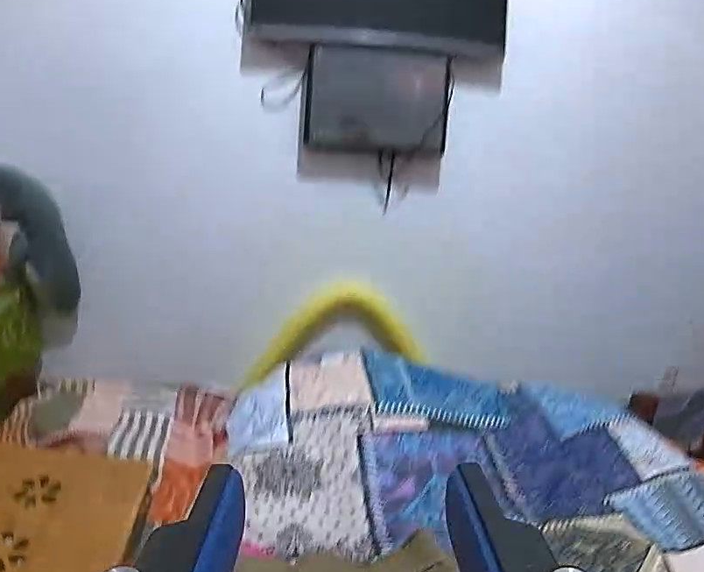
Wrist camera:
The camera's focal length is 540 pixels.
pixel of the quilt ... column 562, row 462
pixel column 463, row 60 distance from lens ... 1.51 m
